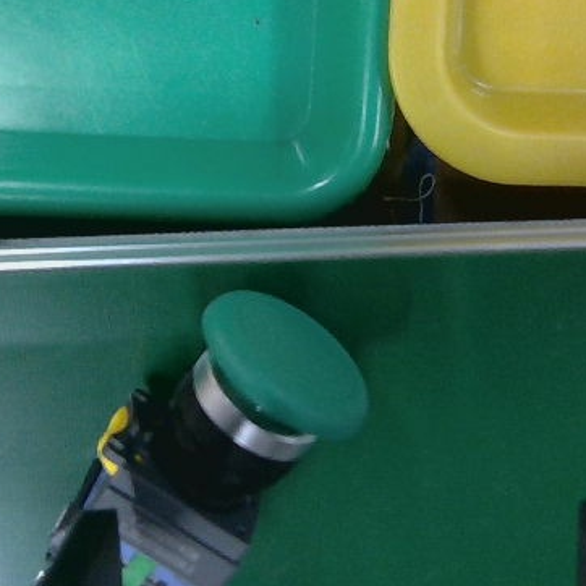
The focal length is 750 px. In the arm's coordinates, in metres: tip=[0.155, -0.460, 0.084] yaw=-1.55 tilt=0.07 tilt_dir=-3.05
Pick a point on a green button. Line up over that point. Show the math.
Green button: pixel (251, 411)
Spot straight below the gripper: (336, 472)
Error right in the picture ≈ -0.019 m
Error up in the picture ≈ 0.024 m
Picture right, in the arm's axes = (cos(yaw), sin(yaw)) = (cos(-1.55), sin(-1.55)) = (0.021, -1.000)
Picture up, in the arm's axes = (-sin(yaw), cos(yaw)) = (1.000, 0.021)
Move = error right × picture right + error up × picture up = -0.019 × (0.021, -1.000) + 0.024 × (1.000, 0.021) = (0.024, 0.020) m
Goal = tip + move = (0.155, -0.460) + (0.024, 0.020) = (0.179, -0.440) m
Distance to move = √(0.024² + 0.020²) = 0.031 m
Lined up already (within 0.02 m)? 0.031 ≥ 0.02, so no
